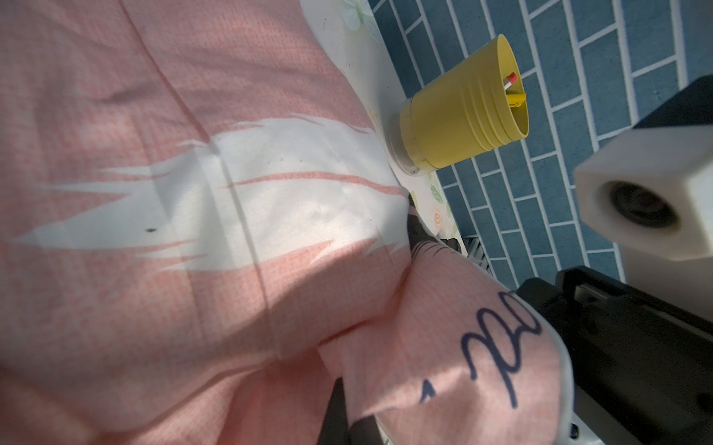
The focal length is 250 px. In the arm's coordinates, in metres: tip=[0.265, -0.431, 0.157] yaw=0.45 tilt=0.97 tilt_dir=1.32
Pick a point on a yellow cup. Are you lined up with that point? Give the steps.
Yellow cup: at (455, 127)
Going straight down, the gripper lands at: (350, 374)
Gap right in the picture ≈ 0.222 m
Gap up in the picture ≈ 0.220 m
Picture right, in the arm's axes = (cos(yaw), sin(yaw)) = (cos(0.45), sin(0.45)) = (0.900, 0.435)
Picture up, in the arm's axes = (-sin(yaw), cos(yaw)) = (-0.435, 0.900)
Move = gap right × picture right + gap up × picture up = 0.222 × (0.900, 0.435) + 0.220 × (-0.435, 0.900) = (0.104, 0.295) m
Goal = tip + move = (0.265, -0.431) + (0.104, 0.295) = (0.369, -0.136) m
Distance to move = √(0.104² + 0.295²) = 0.313 m
Lined up (within 0.02 m)? 0.313 ≥ 0.02, so no
